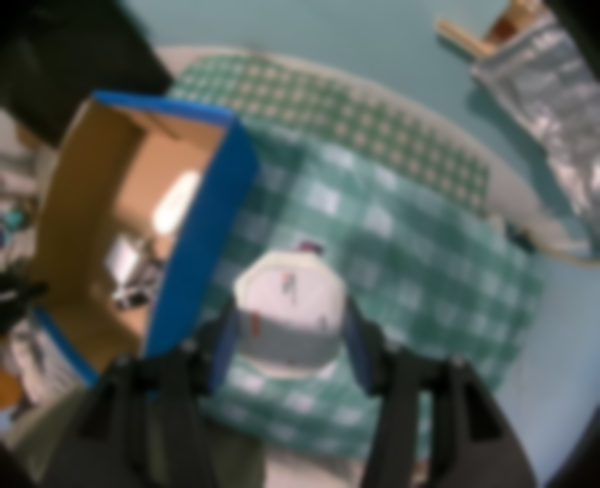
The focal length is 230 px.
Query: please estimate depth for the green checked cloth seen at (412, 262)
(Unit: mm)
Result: 241
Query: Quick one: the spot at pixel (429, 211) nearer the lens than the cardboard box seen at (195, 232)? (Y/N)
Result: N
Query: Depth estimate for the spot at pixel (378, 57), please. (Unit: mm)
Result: 431
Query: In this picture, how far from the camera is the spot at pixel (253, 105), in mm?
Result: 623
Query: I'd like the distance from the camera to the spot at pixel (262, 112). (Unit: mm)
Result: 619
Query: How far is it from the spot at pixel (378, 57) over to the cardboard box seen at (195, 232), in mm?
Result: 623
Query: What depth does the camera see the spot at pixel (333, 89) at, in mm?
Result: 574
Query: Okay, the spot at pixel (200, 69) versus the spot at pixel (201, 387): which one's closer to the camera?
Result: spot at pixel (201, 387)
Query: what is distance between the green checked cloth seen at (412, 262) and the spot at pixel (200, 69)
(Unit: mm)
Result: 884
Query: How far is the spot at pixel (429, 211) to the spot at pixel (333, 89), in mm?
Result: 535
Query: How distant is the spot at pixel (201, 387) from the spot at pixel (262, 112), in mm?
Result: 712
